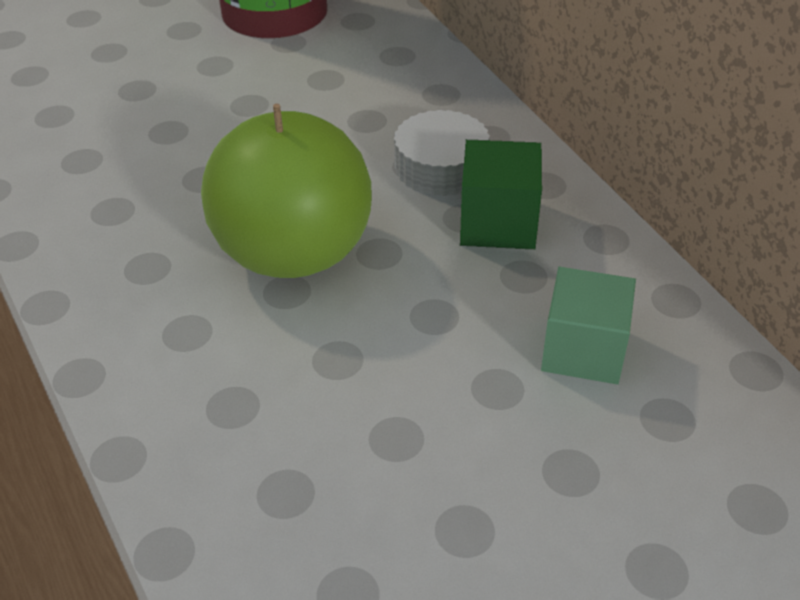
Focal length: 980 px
Is pixel 439,114 or is the cube at 501,194 the farther one from the camera?
Looks like pixel 439,114.
depth from camera for pixel 569,257
No need to be exact.
Maybe 372 mm.
What's the distance to the cap at 435,150 from the camera position? No need to be exact.
Depth: 396 mm.
How long would a straight line from the cube at 501,194 to the cap at 435,150 be? No need to be exact.
Somewhere around 50 mm.
what depth is the block at 588,325 at
No need to be exact.
Looks like 311 mm.
how far apart pixel 569,257 and pixel 439,114
No need to be exact.
Somewhere around 89 mm.
How far is pixel 384,523 from where the picture was taken? No need to be exact.
291 mm.
